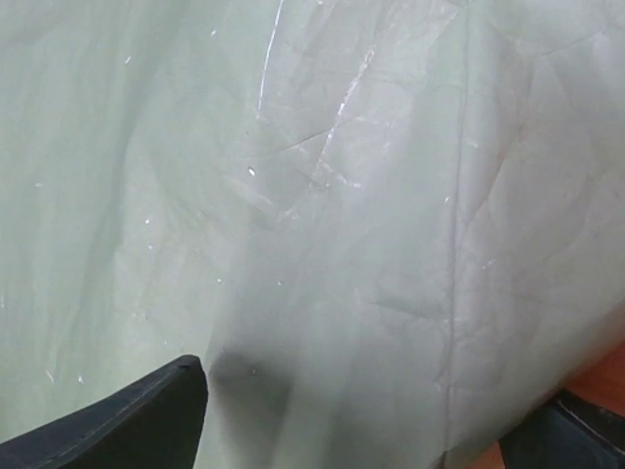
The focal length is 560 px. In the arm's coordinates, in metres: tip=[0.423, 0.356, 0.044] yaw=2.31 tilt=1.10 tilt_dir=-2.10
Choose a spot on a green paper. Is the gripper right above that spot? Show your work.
Green paper: pixel (375, 197)
Spot straight below the gripper: (334, 370)
Offset right in the image ≈ 0.015 m
Offset up in the image ≈ 0.045 m
Image right, in the arm's axes = (cos(yaw), sin(yaw)) = (cos(2.31), sin(2.31)) = (-0.674, 0.739)
Image up, in the arm's axes = (-sin(yaw), cos(yaw)) = (-0.739, -0.674)
Move = offset right × image right + offset up × image up = 0.015 × (-0.674, 0.739) + 0.045 × (-0.739, -0.674) = (-0.043, -0.019) m
Target = tip + move = (0.423, 0.356) + (-0.043, -0.019) = (0.380, 0.337) m
Length of the move = √((-0.043)² + (-0.019)²) = 0.047 m
Lined up (within 0.02 m)? 0.047 ≥ 0.02, so no
